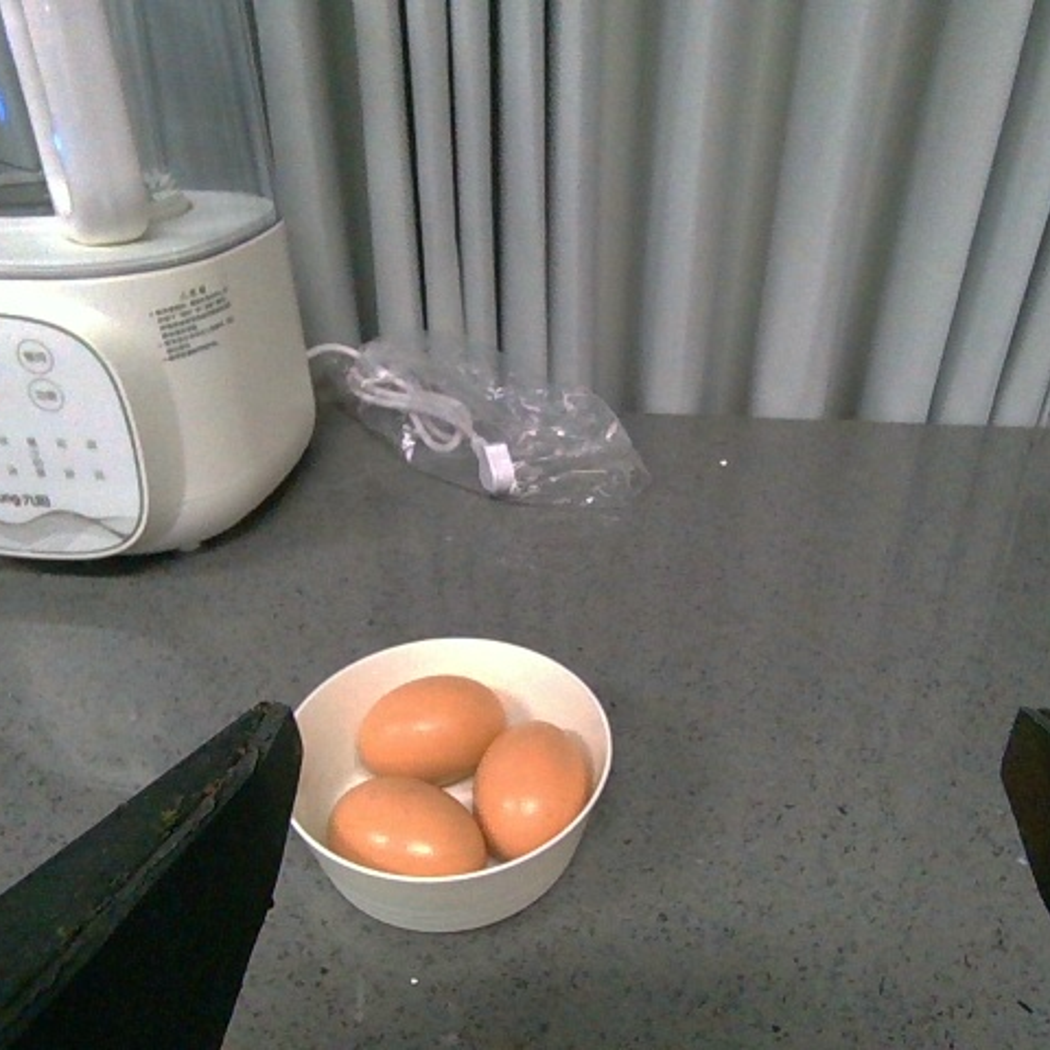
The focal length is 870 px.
(1) Which of the smooth orange-brown egg near [397, 825] or the white blender would a right-to-left scan of the image pass over first? Answer in JSON.
Solution: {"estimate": "the smooth orange-brown egg"}
(2) Which side of the frame should the arm head for if it wants to avoid the white blender: right or left? Answer in JSON.
Solution: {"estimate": "right"}
